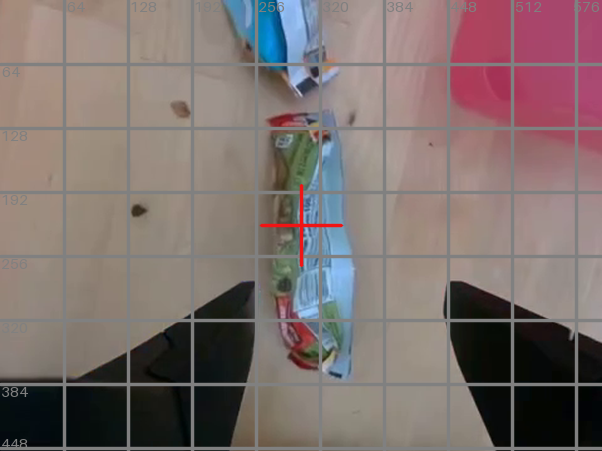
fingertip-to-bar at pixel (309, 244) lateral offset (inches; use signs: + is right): -0.5
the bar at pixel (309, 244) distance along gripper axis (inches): 3.0
